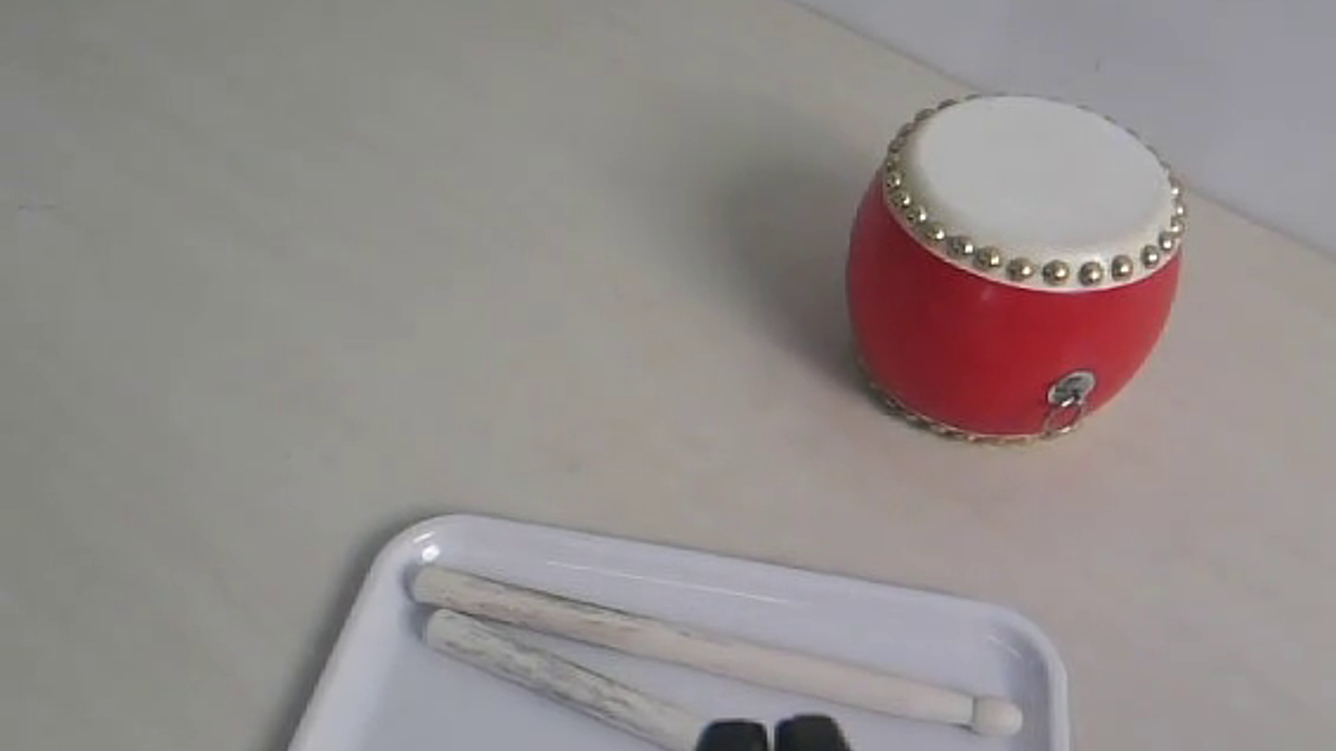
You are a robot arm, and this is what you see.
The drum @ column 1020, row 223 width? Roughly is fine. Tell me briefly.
The drum @ column 1020, row 223 is approximately 132 mm in width.

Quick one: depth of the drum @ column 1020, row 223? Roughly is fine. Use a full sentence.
Along the camera's viewing axis, the drum @ column 1020, row 223 is 445 mm out.

